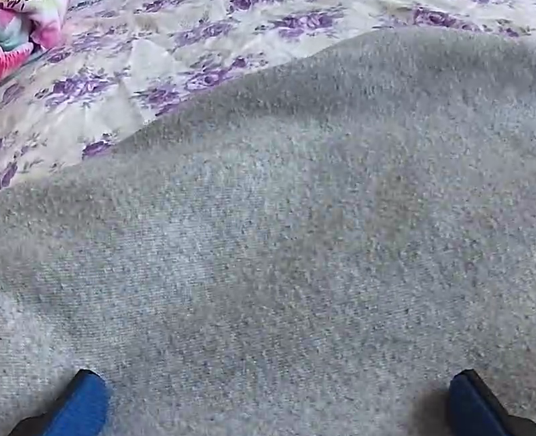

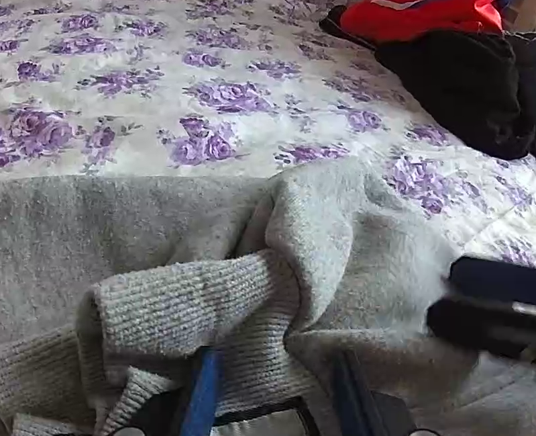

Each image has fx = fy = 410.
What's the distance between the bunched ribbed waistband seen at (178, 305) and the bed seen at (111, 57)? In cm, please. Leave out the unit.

29.9

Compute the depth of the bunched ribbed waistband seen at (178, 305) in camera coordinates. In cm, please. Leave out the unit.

10.6

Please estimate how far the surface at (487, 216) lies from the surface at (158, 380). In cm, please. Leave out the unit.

27.1

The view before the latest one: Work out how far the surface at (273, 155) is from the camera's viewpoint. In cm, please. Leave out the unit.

14.4

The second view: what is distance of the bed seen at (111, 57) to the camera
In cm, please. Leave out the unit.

32.8

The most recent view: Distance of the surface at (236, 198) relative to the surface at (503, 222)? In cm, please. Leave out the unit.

22.3

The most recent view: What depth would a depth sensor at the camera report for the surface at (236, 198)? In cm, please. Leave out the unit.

17.4

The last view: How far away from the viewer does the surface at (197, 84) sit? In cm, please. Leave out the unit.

31.9

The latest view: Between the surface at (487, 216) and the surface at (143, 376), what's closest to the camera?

surface at (143, 376)

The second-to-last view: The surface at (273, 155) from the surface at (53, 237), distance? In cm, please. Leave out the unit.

7.8

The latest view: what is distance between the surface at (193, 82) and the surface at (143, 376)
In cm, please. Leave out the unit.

27.0

